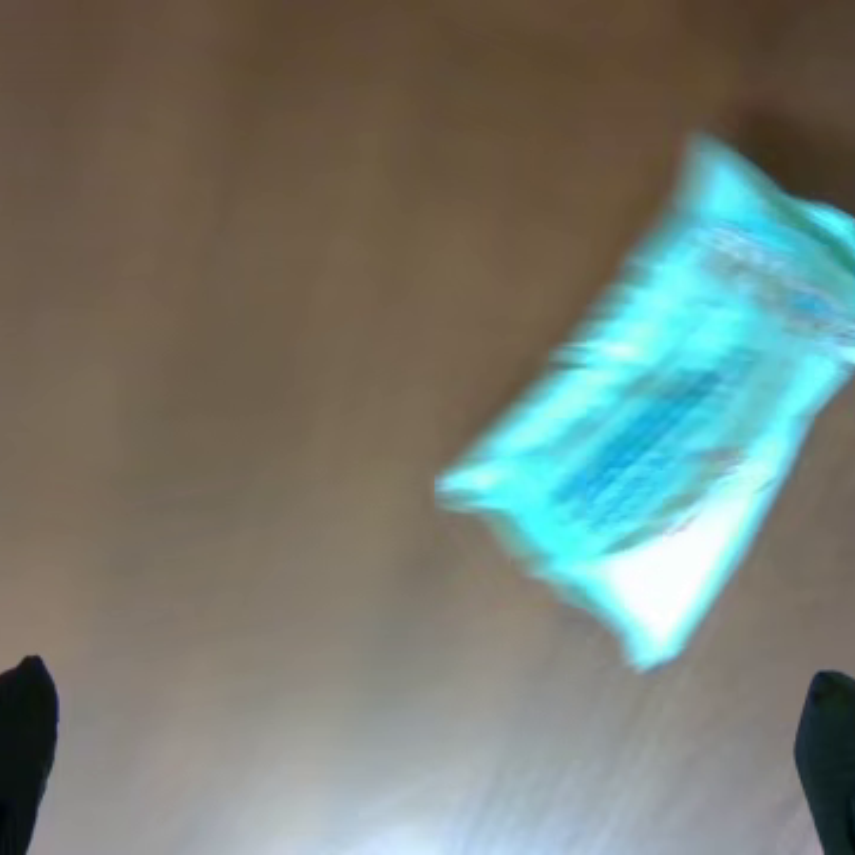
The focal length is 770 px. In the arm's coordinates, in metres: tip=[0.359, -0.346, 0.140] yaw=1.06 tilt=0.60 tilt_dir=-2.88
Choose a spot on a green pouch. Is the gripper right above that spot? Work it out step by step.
Green pouch: pixel (621, 476)
Going straight down, the gripper lands at: (628, 552)
Offset right in the image ~ -0.002 m
Offset up in the image ~ 0.020 m
Image right, in the arm's axes = (cos(yaw), sin(yaw)) = (cos(1.06), sin(1.06)) = (0.489, 0.872)
Image up, in the arm's axes = (-sin(yaw), cos(yaw)) = (-0.872, 0.489)
Move = offset right * image right + offset up * image up = -0.002 * (0.489, 0.872) + 0.020 * (-0.872, 0.489) = (-0.018, 0.008) m
Goal = tip + move = (0.359, -0.346) + (-0.018, 0.008) = (0.341, -0.338) m
Distance to move = sqrt((-0.018)**2 + 0.008**2) = 0.01970 m
Lined up (within 0.02 m)? 0.01970 < 0.02, so yes
